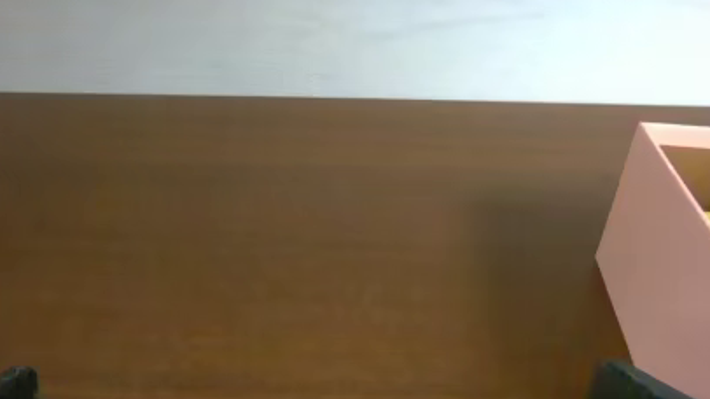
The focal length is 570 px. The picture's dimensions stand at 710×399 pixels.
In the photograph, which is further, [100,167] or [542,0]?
[542,0]

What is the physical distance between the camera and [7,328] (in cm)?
32.8

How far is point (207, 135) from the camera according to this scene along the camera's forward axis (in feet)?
1.78

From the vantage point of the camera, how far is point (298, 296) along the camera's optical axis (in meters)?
0.36

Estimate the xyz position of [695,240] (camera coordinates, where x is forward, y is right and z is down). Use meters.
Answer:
(0.266, 0.155, 0.019)

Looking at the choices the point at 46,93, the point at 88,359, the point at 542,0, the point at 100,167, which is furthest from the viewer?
the point at 46,93

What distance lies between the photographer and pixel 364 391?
30.0 centimetres

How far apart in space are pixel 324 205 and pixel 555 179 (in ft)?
0.65

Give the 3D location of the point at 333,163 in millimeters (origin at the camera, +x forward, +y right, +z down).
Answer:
(504, -20, -32)

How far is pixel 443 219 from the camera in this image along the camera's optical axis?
435 millimetres

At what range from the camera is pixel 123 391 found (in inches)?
11.59

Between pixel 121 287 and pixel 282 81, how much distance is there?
32.4 centimetres

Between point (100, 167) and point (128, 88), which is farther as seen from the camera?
point (128, 88)

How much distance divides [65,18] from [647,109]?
0.62 metres

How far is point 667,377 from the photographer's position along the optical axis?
28.3 centimetres

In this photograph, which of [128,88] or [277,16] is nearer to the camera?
[277,16]

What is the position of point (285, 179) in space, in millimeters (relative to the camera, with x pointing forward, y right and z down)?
(479, -59, -17)

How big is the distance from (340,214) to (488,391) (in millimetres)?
181

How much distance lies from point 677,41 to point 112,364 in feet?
1.94

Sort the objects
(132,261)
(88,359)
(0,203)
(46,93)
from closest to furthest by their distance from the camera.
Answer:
(88,359), (132,261), (0,203), (46,93)

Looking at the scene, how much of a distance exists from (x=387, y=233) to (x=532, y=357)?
0.14 meters

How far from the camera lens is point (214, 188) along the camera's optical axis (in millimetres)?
466

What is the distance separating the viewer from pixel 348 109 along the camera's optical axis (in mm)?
599
